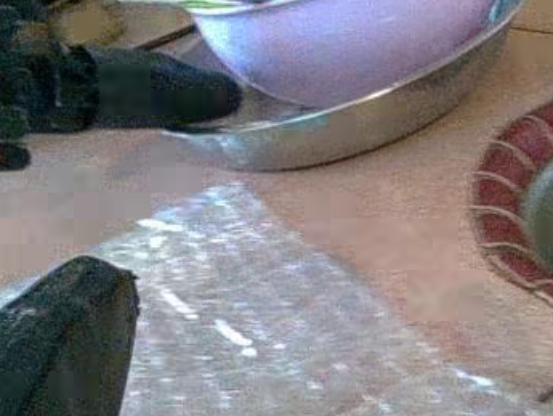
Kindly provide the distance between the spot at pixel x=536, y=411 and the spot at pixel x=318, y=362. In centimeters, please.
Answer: around 5.7 centimeters
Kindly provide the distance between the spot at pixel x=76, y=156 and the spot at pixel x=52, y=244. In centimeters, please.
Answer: around 11.2 centimeters
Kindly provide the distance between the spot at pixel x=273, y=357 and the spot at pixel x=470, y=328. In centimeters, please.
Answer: around 5.3 centimeters
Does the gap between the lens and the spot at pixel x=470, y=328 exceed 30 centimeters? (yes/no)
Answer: no
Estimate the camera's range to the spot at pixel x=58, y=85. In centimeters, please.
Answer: around 23.6 centimeters
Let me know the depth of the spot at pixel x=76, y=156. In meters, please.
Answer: around 0.392 meters
